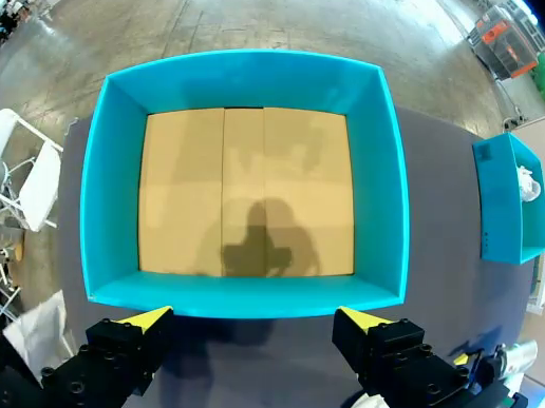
| Euclidean the brown cardboard floor @ (237, 189)–the spot at (94, 135) | 223 millimeters |
| nearest pick (the spot at (292, 36), the brown cardboard floor @ (237, 189)) | the brown cardboard floor @ (237, 189) |
| Euclidean the spot at (323, 43)–the spot at (426, 238) | 1425 millimeters |
| Euclidean distance the spot at (128, 182) to the spot at (316, 44) | 1463 millimeters |
| the spot at (128, 182) behind the spot at (94, 135) (depth) | 91 millimeters |
| depth excess of the spot at (323, 43) over the spot at (365, 255) | 893 millimeters |
| proximity winner the spot at (316, 44) vs the spot at (426, 238) | the spot at (426, 238) |
